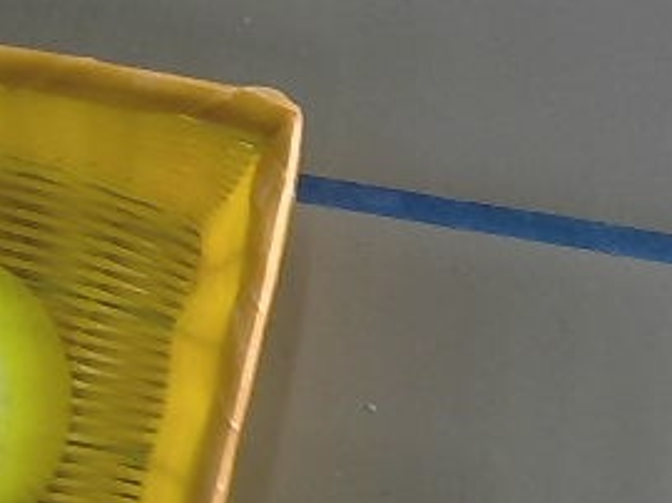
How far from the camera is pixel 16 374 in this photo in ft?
1.200

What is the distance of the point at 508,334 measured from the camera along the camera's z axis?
390mm

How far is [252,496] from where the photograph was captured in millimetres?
399

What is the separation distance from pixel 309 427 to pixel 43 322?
0.314 ft

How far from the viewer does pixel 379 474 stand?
393 millimetres

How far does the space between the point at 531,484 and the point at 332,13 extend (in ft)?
0.583

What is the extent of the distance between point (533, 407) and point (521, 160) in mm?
84

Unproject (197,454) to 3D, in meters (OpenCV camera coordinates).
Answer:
(-0.040, 0.059, 0.343)

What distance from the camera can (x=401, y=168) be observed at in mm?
400

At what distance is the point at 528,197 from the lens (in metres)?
0.393

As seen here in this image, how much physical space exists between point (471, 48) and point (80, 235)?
0.494ft

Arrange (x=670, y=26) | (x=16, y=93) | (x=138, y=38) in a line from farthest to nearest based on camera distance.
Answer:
(x=138, y=38) → (x=670, y=26) → (x=16, y=93)

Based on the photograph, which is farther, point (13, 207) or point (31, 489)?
point (13, 207)

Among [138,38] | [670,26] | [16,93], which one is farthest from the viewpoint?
[138,38]

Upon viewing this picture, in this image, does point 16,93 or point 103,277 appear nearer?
point 16,93

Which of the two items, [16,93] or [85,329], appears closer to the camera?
[16,93]

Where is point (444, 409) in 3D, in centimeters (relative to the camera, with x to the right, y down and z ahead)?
(3.7, 5.4, 39.2)

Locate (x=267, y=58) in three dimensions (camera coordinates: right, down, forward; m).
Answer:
(-0.024, -0.069, 0.411)

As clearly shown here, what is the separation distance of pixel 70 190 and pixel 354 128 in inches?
3.96

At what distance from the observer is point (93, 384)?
40.4 cm

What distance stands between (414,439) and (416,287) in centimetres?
5.1

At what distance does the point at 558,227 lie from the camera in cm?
39.1

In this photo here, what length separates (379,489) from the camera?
15.47 inches
